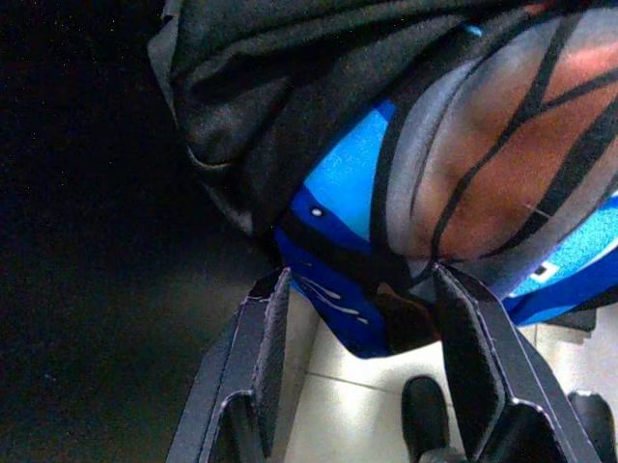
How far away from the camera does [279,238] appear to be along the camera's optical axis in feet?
0.516

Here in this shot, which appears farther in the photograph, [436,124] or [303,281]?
[303,281]

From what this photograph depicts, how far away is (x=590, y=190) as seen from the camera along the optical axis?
3.59 inches

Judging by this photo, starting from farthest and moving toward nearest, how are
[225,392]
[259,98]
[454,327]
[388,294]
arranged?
[388,294] > [259,98] > [454,327] > [225,392]

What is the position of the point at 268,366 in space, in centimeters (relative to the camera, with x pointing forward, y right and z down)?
(8.0, -0.9, 2.7)

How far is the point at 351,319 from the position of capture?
186 millimetres

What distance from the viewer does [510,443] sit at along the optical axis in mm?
72

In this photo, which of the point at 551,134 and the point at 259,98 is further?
the point at 259,98

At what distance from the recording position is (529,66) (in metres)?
0.084

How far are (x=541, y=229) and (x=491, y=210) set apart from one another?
13 millimetres

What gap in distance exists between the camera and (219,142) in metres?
0.132

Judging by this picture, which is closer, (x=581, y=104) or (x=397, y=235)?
(x=581, y=104)

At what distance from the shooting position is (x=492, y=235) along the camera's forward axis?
10.7 centimetres

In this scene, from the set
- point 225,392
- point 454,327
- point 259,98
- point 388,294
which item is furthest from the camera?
point 388,294

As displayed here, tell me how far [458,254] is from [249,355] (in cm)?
7.3

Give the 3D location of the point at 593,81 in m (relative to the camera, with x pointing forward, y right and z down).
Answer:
(0.082, 0.059, -0.032)

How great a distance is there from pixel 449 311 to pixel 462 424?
25 millimetres

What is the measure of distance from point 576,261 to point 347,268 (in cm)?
7.5

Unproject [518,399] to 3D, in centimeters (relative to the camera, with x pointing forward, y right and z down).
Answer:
(6.7, 3.5, 2.8)

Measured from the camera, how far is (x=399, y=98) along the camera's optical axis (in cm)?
10.1

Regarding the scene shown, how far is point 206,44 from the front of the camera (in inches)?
4.44

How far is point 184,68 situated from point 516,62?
3.59 inches
